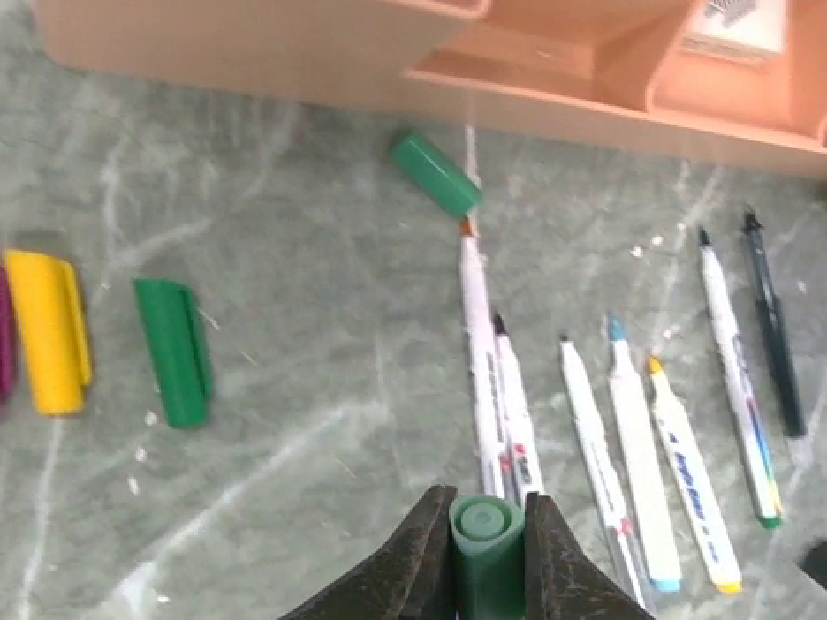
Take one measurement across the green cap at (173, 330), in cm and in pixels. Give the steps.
Real size ≈ 4.1 cm
Opposite edges: (162, 279), (195, 425)
Apparent size = √((195 − 162)² + (425 − 279)²) = 150 px
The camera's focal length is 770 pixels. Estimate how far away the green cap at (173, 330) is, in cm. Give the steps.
Distance from the camera = focal length × real size / apparent size = 770 × 4.1 / 150 = 21.0 cm
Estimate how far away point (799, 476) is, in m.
0.35
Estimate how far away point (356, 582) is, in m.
0.10
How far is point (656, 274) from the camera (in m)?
0.30
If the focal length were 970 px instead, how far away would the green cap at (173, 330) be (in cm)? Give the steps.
Distance from the camera = focal length × real size / apparent size = 970 × 4.1 / 150 = 26.5 cm
